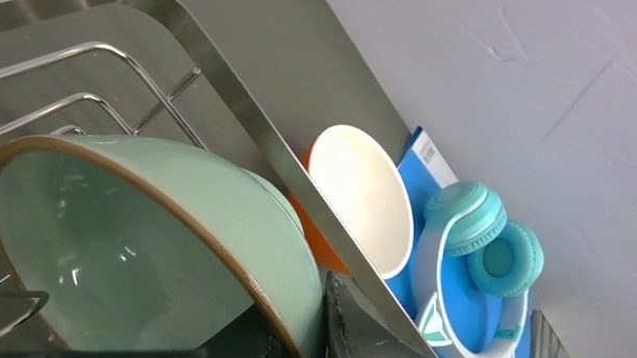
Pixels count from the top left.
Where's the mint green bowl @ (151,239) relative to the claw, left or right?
left
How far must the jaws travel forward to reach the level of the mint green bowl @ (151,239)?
0.9 cm
